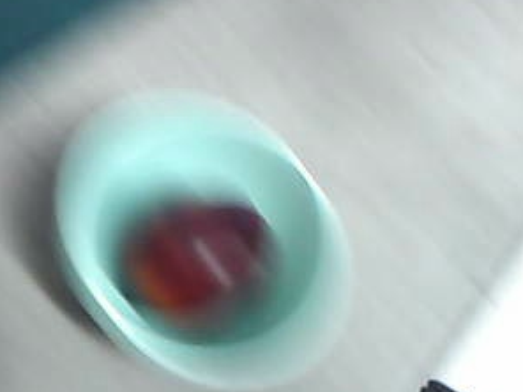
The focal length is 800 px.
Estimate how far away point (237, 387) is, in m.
0.369
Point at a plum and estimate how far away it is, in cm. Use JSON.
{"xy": [193, 262], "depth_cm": 33.0}
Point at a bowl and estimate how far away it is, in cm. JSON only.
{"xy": [294, 320], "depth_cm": 34.6}
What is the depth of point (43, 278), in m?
0.359
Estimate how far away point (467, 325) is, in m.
0.428
